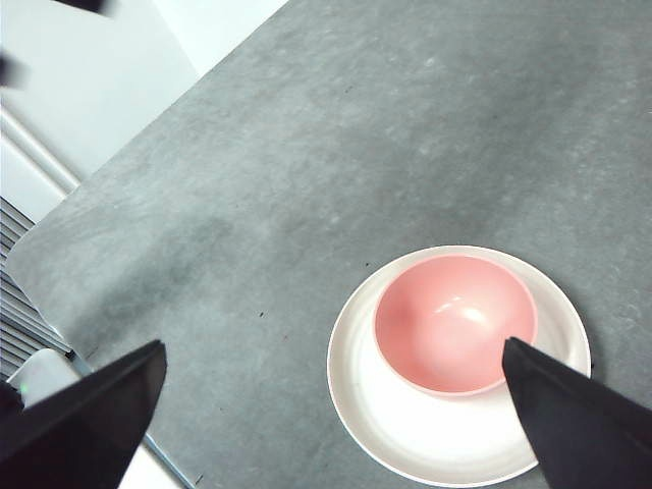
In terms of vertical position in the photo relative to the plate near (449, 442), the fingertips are further up.
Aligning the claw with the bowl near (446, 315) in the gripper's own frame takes 99 mm right and 135 mm down.
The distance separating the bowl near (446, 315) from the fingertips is 303 mm.
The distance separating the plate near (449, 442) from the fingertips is 263 mm.
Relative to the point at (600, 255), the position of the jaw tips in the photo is lower.
